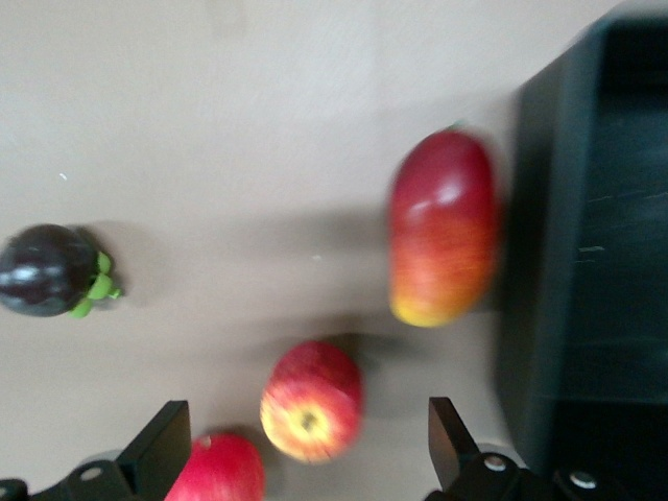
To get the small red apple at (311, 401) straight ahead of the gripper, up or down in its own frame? down
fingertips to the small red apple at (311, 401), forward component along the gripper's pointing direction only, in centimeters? 8.1
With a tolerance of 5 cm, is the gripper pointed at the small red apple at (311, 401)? yes
